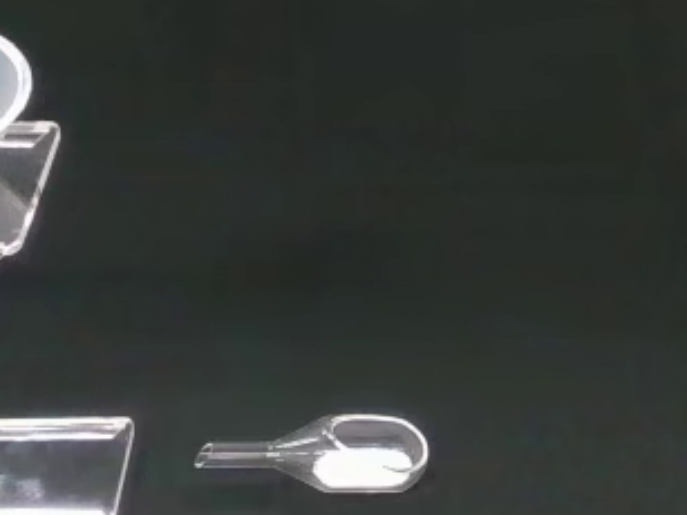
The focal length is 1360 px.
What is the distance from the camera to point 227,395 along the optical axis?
684mm

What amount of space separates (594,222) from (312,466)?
0.237 m

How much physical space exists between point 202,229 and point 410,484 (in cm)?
22.2

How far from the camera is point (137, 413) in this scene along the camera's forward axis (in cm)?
67.8

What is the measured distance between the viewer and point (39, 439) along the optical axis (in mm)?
667

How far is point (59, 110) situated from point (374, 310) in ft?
0.892

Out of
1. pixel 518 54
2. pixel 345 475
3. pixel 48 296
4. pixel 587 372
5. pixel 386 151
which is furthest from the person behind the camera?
pixel 518 54

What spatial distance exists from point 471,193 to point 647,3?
25.3 centimetres

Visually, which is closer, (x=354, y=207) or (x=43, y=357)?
(x=43, y=357)

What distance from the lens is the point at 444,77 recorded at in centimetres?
88.9

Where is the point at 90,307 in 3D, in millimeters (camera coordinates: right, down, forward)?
(-132, 26, 737)

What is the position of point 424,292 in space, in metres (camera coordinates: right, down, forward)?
(0.043, 0.019, 0.733)

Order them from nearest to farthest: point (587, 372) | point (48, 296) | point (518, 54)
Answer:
point (587, 372)
point (48, 296)
point (518, 54)

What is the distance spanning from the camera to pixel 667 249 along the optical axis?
2.462 feet

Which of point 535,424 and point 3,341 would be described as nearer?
point 535,424

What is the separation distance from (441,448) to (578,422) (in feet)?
0.224

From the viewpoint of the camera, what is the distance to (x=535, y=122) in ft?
2.778

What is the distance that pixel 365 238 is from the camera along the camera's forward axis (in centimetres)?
76.9

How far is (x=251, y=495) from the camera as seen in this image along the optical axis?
635mm

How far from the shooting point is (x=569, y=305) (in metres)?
0.720

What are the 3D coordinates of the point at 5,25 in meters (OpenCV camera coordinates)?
(-0.227, -0.157, 0.955)

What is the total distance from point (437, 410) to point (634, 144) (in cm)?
25.1

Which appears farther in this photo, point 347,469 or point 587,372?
point 587,372
